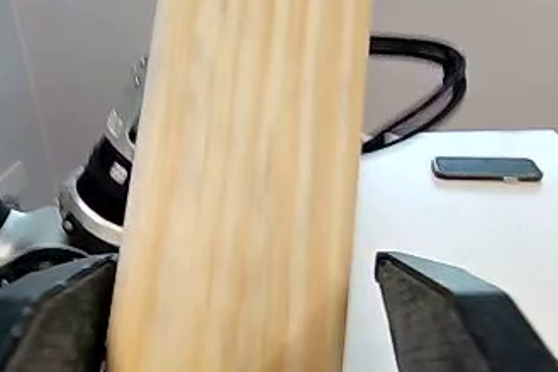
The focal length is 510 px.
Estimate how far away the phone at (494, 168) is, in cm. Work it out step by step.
True span ≈ 16.4 cm
Edge pixels: (433, 167), (539, 170)
Span in the image = √((539 - 433)² + (170 - 167)²) = 106 px
Depth = focal length × true span / span in the image = 510 × 16.4 / 106 = 78.9 cm
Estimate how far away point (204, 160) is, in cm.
9.0
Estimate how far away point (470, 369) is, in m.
0.064
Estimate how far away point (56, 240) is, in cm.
35.7
